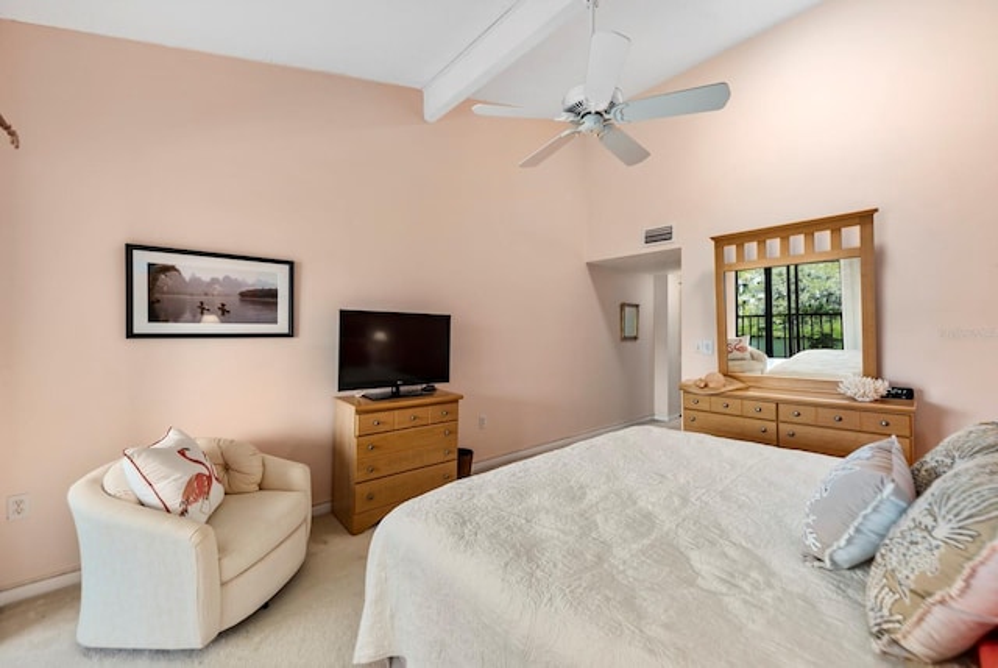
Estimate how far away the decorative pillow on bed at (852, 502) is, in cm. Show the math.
Endpoints: (902, 447), (816, 565)
Actual size ≈ 38.7 cm
Size in pixels = √((902 − 816)² + (565 − 447)²) = 146 px
Focal length ≈ 410 px
Distance from the camera = focal length × actual size / size in pixels = 410 × 38.7 / 146 = 108.7 cm
